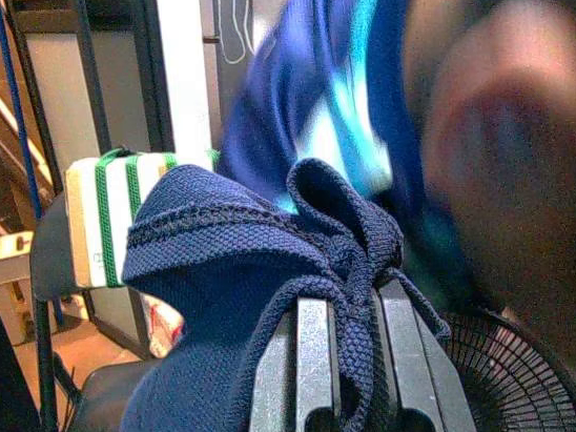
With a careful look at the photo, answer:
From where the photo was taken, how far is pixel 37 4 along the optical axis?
1.004m

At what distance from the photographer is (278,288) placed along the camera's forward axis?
9.4 centimetres

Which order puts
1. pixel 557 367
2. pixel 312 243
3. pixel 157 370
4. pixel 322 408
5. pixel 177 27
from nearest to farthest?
pixel 322 408, pixel 312 243, pixel 157 370, pixel 557 367, pixel 177 27

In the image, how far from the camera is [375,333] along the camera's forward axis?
82mm

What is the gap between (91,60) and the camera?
0.886m

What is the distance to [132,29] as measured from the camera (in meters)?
0.949

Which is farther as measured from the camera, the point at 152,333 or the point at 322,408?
the point at 152,333

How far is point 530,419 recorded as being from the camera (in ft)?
1.639

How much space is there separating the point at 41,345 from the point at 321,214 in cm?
68.6

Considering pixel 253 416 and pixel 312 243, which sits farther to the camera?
pixel 312 243

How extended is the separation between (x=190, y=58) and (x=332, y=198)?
1.100m

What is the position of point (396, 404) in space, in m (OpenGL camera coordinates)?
(0.018, -0.031, -0.069)

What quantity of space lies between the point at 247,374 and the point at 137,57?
1.022 m

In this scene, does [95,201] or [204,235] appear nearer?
[204,235]

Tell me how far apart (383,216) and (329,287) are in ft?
0.092

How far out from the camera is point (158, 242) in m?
0.109

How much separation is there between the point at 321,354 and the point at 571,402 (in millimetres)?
545

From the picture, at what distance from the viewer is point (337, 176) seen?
0.338 ft

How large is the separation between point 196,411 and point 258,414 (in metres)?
0.050

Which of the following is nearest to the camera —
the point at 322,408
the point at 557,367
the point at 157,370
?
the point at 322,408

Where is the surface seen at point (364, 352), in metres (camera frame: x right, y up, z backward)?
(0.014, -0.026, -0.080)

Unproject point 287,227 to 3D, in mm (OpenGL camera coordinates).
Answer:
(0, -3, -100)

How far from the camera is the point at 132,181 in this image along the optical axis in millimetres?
566
